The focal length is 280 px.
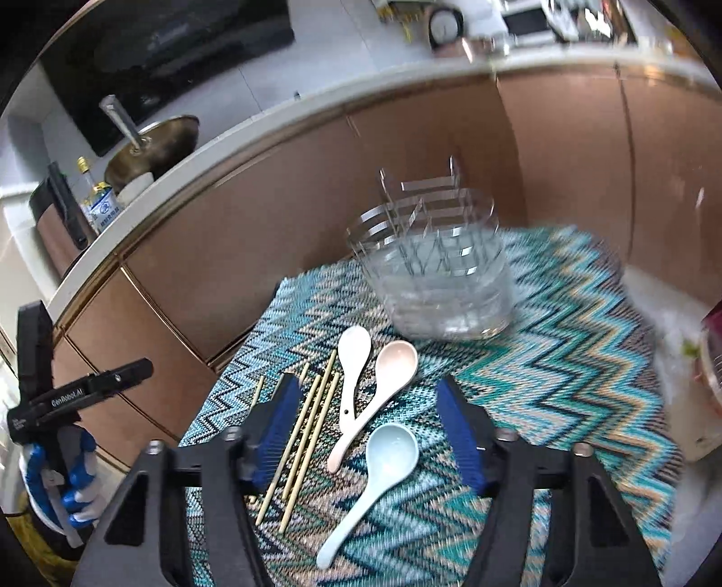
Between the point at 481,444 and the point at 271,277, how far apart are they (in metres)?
0.571

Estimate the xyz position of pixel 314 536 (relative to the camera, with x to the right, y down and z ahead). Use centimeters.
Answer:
(-4.6, 19.9, 17.9)

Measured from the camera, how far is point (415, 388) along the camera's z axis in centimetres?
26.6

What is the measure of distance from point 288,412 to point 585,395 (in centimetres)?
23.1

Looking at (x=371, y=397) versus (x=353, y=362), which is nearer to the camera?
(x=371, y=397)

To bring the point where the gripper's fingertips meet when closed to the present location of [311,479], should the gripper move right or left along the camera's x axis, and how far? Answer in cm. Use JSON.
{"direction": "left", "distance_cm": 5.5}

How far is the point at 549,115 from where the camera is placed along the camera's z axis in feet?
1.868

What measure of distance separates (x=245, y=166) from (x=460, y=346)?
0.494 meters

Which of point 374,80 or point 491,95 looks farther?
point 491,95

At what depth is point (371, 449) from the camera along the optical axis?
0.716 ft

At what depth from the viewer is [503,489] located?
0.052 metres

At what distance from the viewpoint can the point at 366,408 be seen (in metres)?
0.264

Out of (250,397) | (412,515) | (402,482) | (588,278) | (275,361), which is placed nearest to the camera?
(412,515)

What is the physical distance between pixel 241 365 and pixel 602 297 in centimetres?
52.3

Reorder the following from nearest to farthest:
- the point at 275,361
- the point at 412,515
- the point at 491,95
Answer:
the point at 412,515 → the point at 275,361 → the point at 491,95

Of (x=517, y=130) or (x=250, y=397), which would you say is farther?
(x=517, y=130)

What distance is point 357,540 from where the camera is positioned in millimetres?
167

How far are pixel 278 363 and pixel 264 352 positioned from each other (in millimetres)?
52

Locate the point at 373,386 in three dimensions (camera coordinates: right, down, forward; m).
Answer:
(0.007, 0.084, 0.291)

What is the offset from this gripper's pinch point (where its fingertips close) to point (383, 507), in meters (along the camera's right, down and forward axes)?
(0.012, 0.126, 0.055)

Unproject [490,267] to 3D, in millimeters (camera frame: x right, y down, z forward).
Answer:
(104, -34, 217)

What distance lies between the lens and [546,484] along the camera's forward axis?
5.9 cm

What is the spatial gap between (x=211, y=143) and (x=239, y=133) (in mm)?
58

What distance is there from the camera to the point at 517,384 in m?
0.218

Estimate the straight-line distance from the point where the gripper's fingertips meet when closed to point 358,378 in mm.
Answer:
174

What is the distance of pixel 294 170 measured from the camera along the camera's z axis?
509mm

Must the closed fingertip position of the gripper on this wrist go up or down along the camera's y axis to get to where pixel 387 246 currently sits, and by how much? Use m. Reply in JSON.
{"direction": "up", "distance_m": 0.096}
